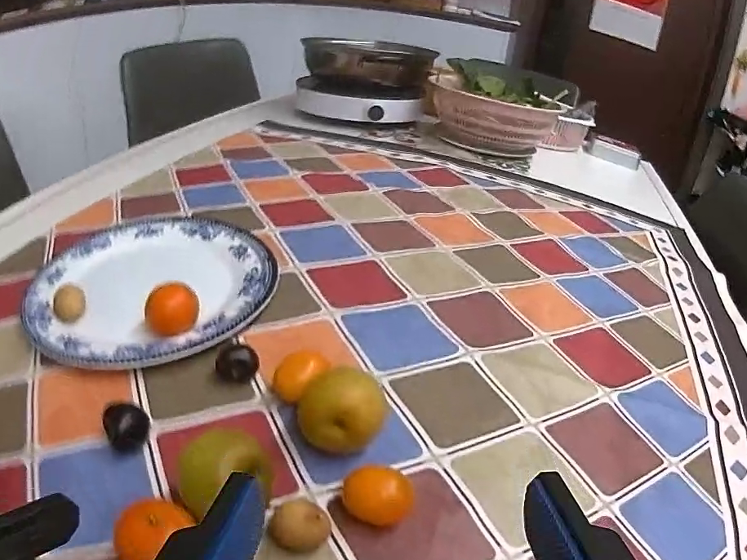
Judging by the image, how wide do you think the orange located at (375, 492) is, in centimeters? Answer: Maybe 3.5 cm.
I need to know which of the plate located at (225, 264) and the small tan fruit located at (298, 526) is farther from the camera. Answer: The plate is more distant.
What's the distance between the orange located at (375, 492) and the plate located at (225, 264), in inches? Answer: About 10.3 in.
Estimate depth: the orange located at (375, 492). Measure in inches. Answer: Maybe 9.3 in.
